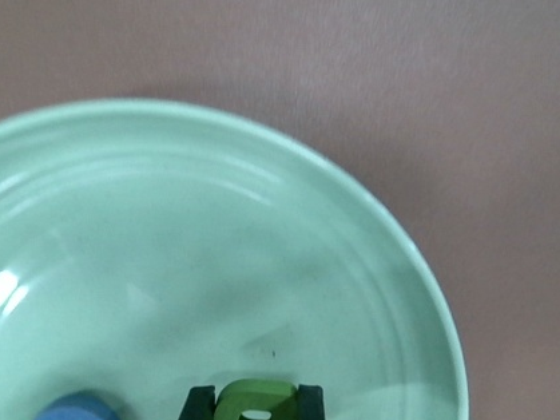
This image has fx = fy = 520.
**Using depth, how far is point (497, 66) from point (183, 225)? Answer in centimetres. Round it. Return JSON.**
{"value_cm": 11}

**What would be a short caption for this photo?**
Gripper holding a green object over a plate

**Could you estimate how far the pale green plate seen at (194, 240) is from the camera? Answer in centimetres. Round it. Return JSON.**
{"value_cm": 17}

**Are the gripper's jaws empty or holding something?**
Holding something

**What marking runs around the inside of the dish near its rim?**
Concentric raised rings

**If I'm looking through this camera, how far away is point (413, 416)? Answer in centimetres. Round it. Return JSON.**
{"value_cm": 17}

